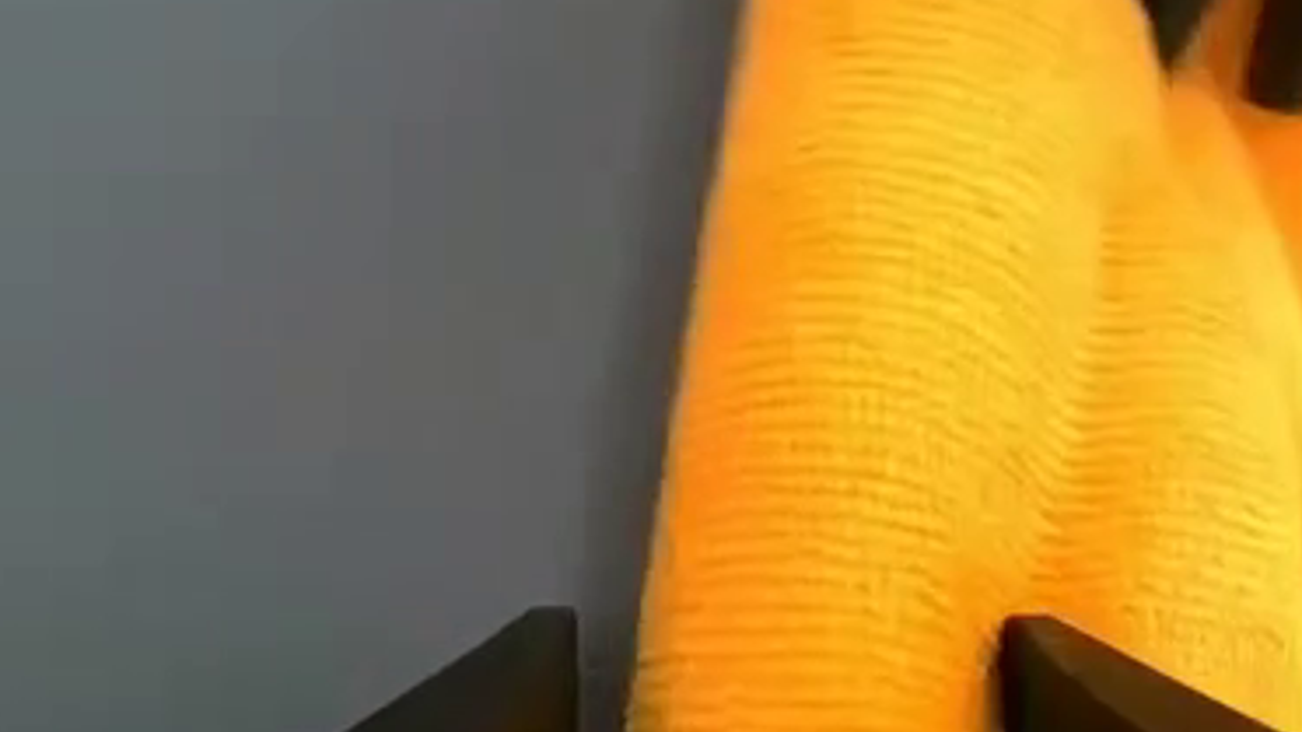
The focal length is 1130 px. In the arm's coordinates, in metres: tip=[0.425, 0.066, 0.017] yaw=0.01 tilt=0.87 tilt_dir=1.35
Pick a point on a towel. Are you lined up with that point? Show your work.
Towel: pixel (950, 467)
Going straight down, the gripper lands at: (781, 664)
Gap right in the picture ≈ 0.012 m
Gap up in the picture ≈ 0.016 m
Picture right, in the arm's axes = (cos(yaw), sin(yaw)) = (cos(0.01), sin(0.01)) = (1.000, 0.010)
Picture up, in the arm's axes = (-sin(yaw), cos(yaw)) = (-0.010, 1.000)
Move = gap right × picture right + gap up × picture up = 0.012 × (1.000, 0.010) + 0.016 × (-0.010, 1.000) = (0.012, 0.016) m
New position = tip + move = (0.425, 0.066) + (0.012, 0.016) = (0.437, 0.082) m
Length of the move = √(0.012² + 0.016²) = 0.02000 m
Lined up (within 0.02 m)? 0.02000 ≥ 0.02, so no
